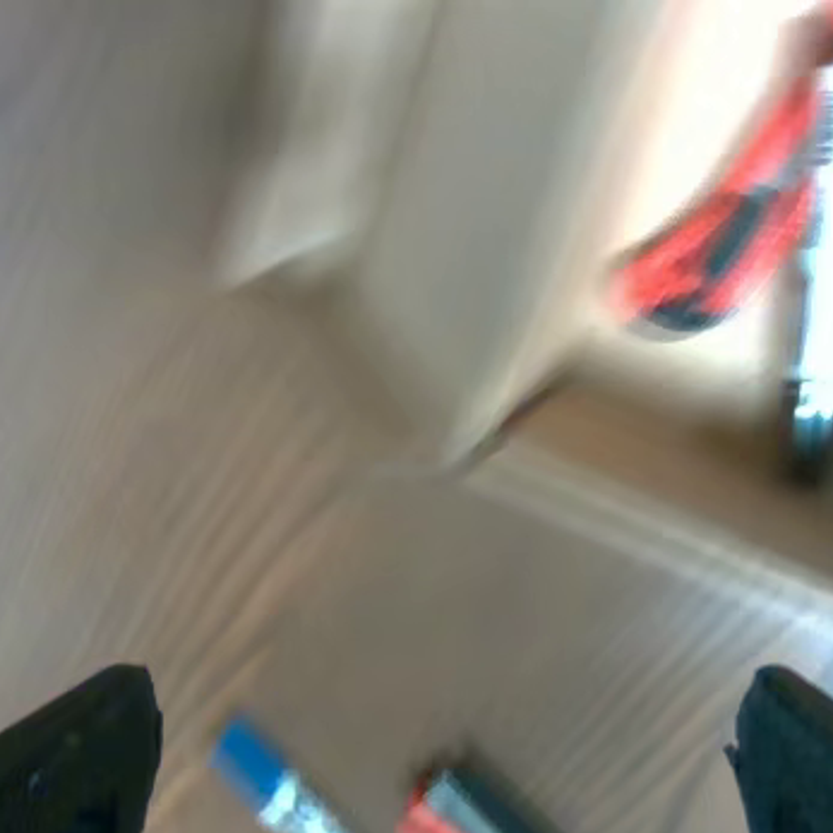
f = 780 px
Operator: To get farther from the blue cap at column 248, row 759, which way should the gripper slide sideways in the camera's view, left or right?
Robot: right
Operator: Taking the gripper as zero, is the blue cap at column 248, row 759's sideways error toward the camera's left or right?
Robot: left
